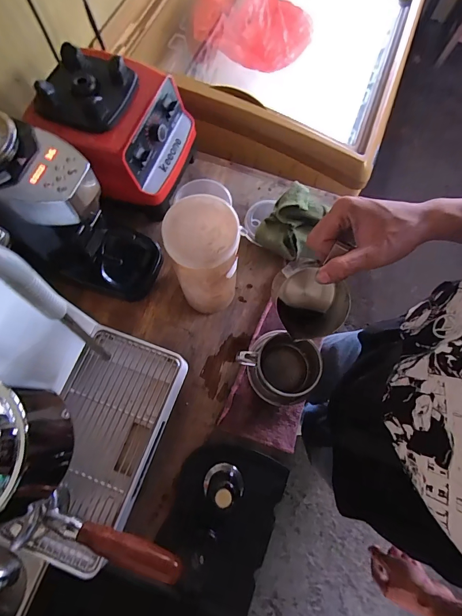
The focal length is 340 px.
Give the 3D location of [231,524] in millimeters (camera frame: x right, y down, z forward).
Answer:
(0, 299, 471)

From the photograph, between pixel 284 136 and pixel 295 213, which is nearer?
pixel 295 213

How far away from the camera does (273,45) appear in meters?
0.782

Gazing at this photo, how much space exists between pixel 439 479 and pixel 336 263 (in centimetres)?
19.0

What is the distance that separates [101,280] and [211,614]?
490 millimetres

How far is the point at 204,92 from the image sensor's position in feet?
2.244

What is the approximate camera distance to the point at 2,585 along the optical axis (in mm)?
319

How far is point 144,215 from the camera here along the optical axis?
611mm

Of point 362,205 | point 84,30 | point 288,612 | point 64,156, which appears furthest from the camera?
point 288,612

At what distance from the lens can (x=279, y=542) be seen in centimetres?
110.1

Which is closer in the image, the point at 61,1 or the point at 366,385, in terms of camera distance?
the point at 366,385

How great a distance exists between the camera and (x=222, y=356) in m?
0.557

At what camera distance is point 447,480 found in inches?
10.25

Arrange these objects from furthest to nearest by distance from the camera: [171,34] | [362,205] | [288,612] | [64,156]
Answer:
[288,612] → [171,34] → [64,156] → [362,205]

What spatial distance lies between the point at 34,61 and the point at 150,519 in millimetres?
760

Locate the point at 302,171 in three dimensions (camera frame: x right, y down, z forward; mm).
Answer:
(156, -300, 751)

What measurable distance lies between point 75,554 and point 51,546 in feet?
0.104

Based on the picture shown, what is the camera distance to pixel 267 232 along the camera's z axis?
1.982 feet

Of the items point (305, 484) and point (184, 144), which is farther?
point (305, 484)

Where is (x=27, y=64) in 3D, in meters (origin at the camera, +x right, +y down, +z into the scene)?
(-0.342, -0.410, 0.575)

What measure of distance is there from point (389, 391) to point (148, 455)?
1.063 feet

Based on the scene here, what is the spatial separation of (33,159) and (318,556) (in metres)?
1.296

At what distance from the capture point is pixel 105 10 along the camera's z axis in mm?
1145
